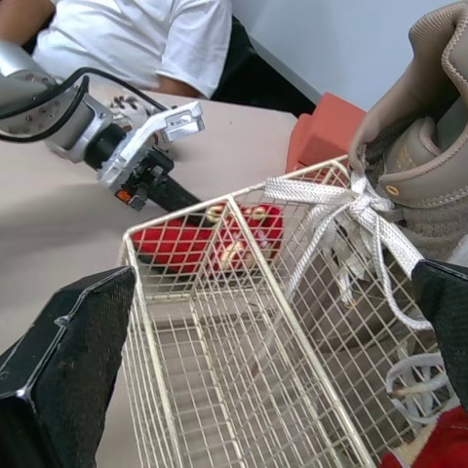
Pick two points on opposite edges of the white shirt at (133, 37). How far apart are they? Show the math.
Actual size ≈ 38.8 cm
Edge pixels: (48, 26), (226, 49)
Size in pixels = √((226 - 48)² + (49 - 26)²) = 179 px
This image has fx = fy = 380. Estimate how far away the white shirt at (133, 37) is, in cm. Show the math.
Depth = focal length × actual size / size in pixels = 380 × 38.8 / 179 = 82.4 cm
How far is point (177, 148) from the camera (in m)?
0.52
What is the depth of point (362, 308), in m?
0.23
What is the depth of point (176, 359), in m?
0.30
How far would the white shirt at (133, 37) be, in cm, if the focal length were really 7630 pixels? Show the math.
Depth = focal length × actual size / size in pixels = 7630 × 38.8 / 179 = 1653.9 cm
